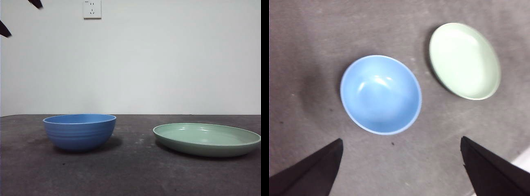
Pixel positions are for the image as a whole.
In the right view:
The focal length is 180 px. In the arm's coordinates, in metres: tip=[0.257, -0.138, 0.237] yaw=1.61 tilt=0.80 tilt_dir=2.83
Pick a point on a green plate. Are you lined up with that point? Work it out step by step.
Green plate: at (464, 61)
Spot straight below the gripper: (360, 161)
Offset right in the image ≈ 0.239 m
Offset up in the image ≈ 0.242 m
Image right, in the arm's axes = (cos(yaw), sin(yaw)) = (cos(1.61), sin(1.61)) = (-0.039, 0.999)
Image up, in the arm's axes = (-sin(yaw), cos(yaw)) = (-0.999, -0.039)
Move = offset right * image right + offset up * image up = 0.239 * (-0.039, 0.999) + 0.242 * (-0.999, -0.039) = (-0.251, 0.229) m
Goal = tip + move = (0.257, -0.138) + (-0.251, 0.229) = (0.006, 0.091) m
Length of the move = sqrt((-0.251)^2 + 0.229^2) = 0.340 m
Lined up (within 0.02 m)? 0.340 >= 0.02, so no
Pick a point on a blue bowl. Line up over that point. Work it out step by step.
Blue bowl: at (381, 94)
Spot straight below the gripper: (360, 161)
Offset right in the image ≈ 0.028 m
Offset up in the image ≈ 0.122 m
Image right, in the arm's axes = (cos(yaw), sin(yaw)) = (cos(1.61), sin(1.61)) = (-0.039, 0.999)
Image up, in the arm's axes = (-sin(yaw), cos(yaw)) = (-0.999, -0.039)
Move = offset right * image right + offset up * image up = 0.028 * (-0.039, 0.999) + 0.122 * (-0.999, -0.039) = (-0.123, 0.023) m
Goal = tip + move = (0.257, -0.138) + (-0.123, 0.023) = (0.134, -0.115) m
Length of the move = sqrt((-0.123)^2 + 0.023^2) = 0.125 m
Already lined up (within 0.02 m)? 0.125 >= 0.02, so no
